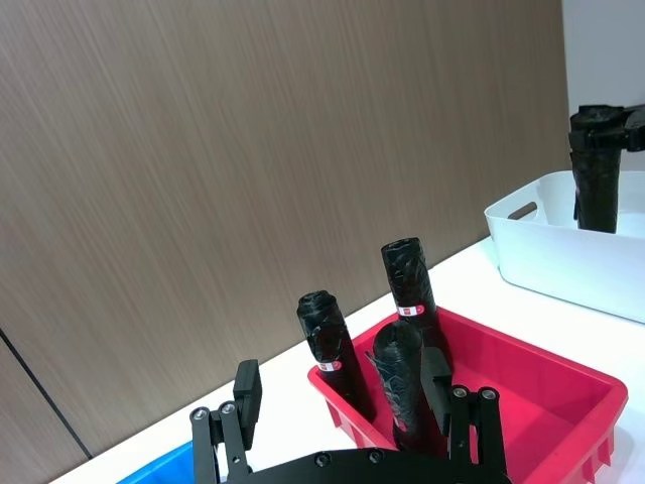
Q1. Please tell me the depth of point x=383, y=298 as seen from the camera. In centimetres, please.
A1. About 67.7 cm

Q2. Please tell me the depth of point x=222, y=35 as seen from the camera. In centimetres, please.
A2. About 49.7 cm

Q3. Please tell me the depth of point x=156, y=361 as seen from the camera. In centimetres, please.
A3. About 53.2 cm

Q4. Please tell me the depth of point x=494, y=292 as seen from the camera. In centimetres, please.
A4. About 59.5 cm

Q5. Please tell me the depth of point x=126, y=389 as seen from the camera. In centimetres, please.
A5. About 52.0 cm

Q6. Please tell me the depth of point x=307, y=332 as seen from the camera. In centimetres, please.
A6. About 38.9 cm

